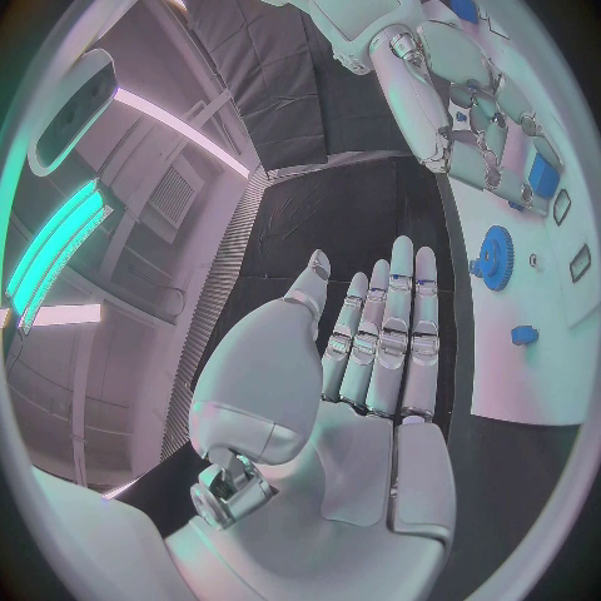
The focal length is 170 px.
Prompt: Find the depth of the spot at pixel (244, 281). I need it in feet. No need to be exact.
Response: 4

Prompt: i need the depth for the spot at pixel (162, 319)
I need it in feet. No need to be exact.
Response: 5

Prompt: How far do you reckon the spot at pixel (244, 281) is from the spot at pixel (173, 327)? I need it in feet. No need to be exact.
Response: 4

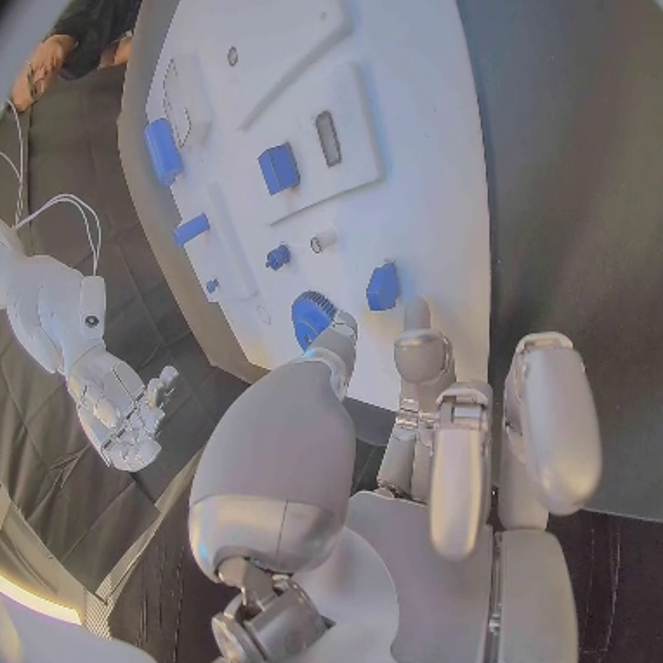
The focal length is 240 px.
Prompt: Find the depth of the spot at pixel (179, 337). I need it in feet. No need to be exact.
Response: 3

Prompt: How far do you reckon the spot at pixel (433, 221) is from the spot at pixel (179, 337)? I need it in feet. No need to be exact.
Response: 4

